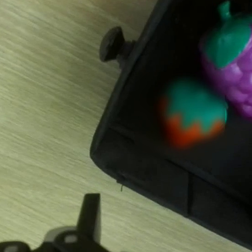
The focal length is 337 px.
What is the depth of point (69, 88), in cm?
27.2
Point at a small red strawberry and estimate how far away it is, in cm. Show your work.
Position in the image: (190, 115)
Endpoints: (178, 79), (205, 138)
Size in the image = √((205 − 178)² + (138 − 79)²) = 65 px
Physical size ≈ 4.2 cm
Depth = focal length × physical size ÷ size in the image = 337 × 4.2 ÷ 65 = 21.8 cm
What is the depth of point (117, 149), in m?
0.230
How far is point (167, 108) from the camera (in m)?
0.219
